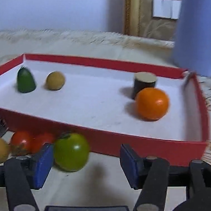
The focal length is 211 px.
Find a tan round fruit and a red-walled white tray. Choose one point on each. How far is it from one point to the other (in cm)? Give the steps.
Tan round fruit: pixel (55, 81), depth ≈ 31.8 cm
Red-walled white tray: pixel (167, 149), depth ≈ 17.7 cm
Difference in the image plane ≈ 14.1 cm
Depth difference = 31.8 - 17.7 = 14.1 cm
Distance = sqrt(difference in the image plane^2 + depth difference^2) = sqrt(14.1^2 + 14.1^2) = 19.9 cm
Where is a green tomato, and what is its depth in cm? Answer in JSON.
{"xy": [72, 151], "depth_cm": 17.7}
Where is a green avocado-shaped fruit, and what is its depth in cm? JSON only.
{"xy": [25, 80], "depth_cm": 31.7}
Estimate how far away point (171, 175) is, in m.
0.085
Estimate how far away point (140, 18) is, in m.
0.890
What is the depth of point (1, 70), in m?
0.344
